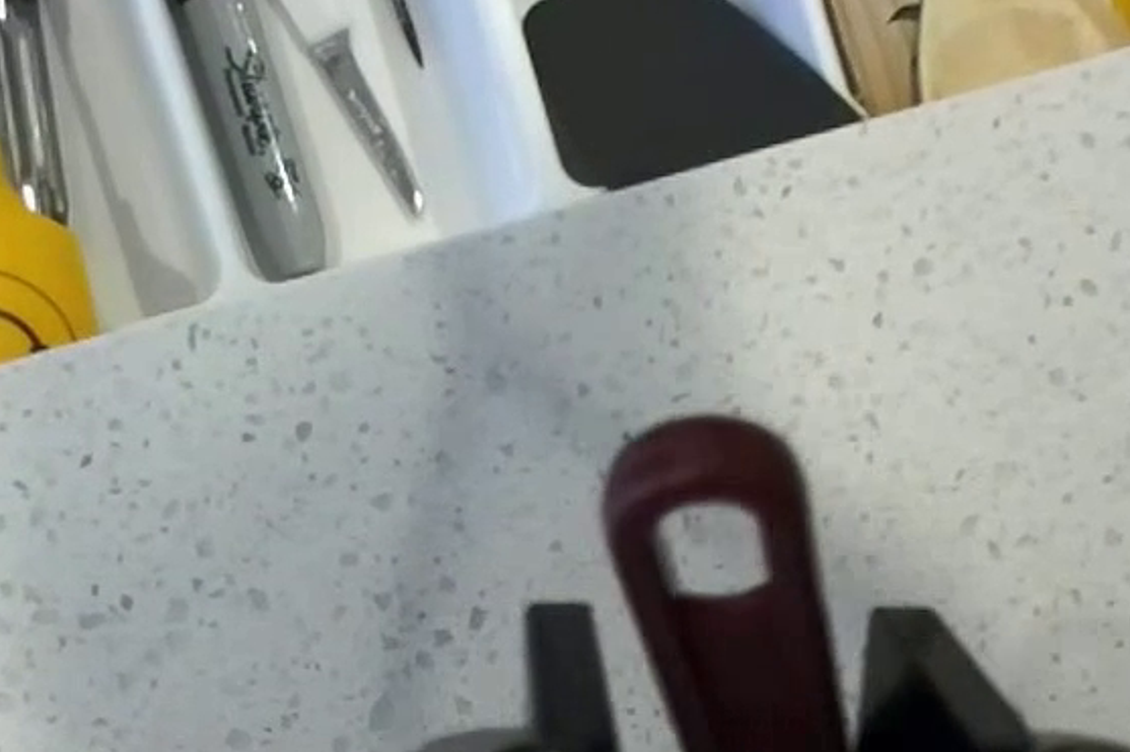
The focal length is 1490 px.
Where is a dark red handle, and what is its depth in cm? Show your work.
Position in the image: (763, 720)
Edge pixels: (680, 738), (842, 710)
Size in pixels = sqrt((842 - 680)**2 + (738 - 710)**2) = 164 px
Real size ~ 1.8 cm
Depth = focal length * real size / size in pixels = 1490 * 1.8 / 164 = 16.4 cm
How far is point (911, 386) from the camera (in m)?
0.321
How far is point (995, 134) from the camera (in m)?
0.327
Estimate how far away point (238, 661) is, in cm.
29.6
